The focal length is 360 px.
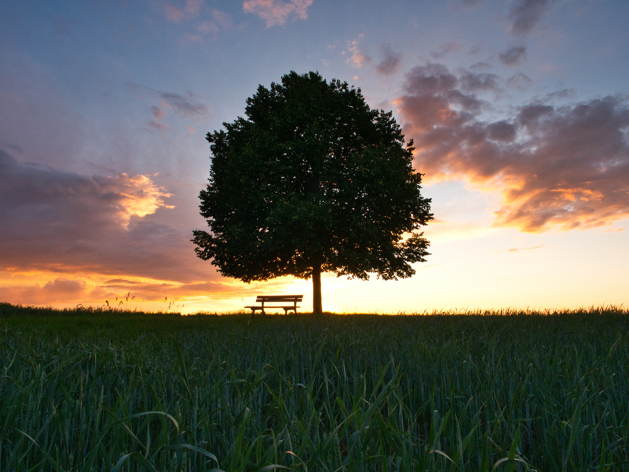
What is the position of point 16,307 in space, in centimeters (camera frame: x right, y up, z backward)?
(-1280, -308, -1552)

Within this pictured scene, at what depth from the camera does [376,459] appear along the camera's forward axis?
6.28 feet

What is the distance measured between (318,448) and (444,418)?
597mm

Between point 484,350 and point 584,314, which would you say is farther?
point 584,314

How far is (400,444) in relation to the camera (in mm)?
1915

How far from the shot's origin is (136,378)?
300cm

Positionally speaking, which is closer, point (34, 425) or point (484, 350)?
point (34, 425)

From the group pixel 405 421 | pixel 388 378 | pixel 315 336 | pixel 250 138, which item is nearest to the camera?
pixel 405 421

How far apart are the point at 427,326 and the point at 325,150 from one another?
11026 millimetres

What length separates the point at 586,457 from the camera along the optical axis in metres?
2.09

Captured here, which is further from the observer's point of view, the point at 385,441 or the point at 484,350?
the point at 484,350

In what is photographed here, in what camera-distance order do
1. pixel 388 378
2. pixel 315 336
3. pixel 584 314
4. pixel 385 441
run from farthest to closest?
pixel 584 314
pixel 315 336
pixel 388 378
pixel 385 441

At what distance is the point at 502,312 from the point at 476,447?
9.60m

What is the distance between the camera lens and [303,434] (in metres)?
1.92

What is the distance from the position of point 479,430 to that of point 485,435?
0.83m

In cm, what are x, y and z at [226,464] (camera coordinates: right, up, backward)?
(-44, -114, -181)

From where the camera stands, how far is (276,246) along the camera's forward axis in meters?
15.7

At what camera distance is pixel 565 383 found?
330cm

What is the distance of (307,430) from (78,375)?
2491 mm

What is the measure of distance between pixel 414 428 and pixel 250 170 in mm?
14391

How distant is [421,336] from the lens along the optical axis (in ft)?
18.3

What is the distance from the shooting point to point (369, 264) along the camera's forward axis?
54.5 ft

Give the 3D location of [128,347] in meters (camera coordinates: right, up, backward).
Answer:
(-2.36, -1.41, -4.58)
